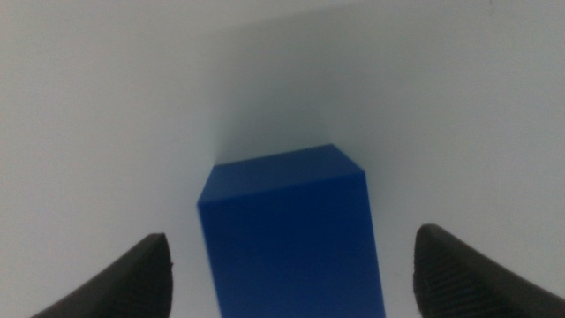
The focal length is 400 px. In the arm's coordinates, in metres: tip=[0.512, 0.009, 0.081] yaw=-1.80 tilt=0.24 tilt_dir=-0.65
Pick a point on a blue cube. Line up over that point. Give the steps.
Blue cube: at (291, 230)
Spot straight below the gripper: (287, 239)
Error right in the picture: about 0.001 m
Error up in the picture: about 0.003 m
Picture right, in the arm's axes = (cos(yaw), sin(yaw)) = (cos(-1.80), sin(-1.80)) = (-0.227, -0.974)
Picture up, in the arm's axes = (-sin(yaw), cos(yaw)) = (0.974, -0.227)
Move = error right * picture right + error up * picture up = 0.001 * (-0.227, -0.974) + 0.003 * (0.974, -0.227) = (0.003, -0.002) m
New position = tip + move = (0.512, 0.009) + (0.003, -0.002) = (0.515, 0.007) m
Distance to move = sqrt(0.003^2 + (-0.002)^2) = 0.004 m
Lined up before the move (within 0.02 m)? 0.004 < 0.02, so yes
